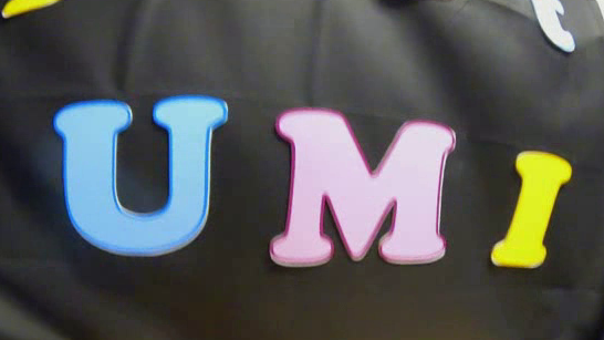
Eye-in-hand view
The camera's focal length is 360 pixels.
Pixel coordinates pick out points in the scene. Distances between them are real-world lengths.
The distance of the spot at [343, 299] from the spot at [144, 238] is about 40.0 centimetres.
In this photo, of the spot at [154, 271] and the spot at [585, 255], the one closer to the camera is the spot at [154, 271].
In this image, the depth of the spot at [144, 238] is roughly 57.3 centimetres.
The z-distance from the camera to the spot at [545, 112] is 69.1 centimetres.
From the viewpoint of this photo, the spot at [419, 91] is 67.2 centimetres away.
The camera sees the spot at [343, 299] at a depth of 64.2 centimetres.
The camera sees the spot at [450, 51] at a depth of 67.9 centimetres.
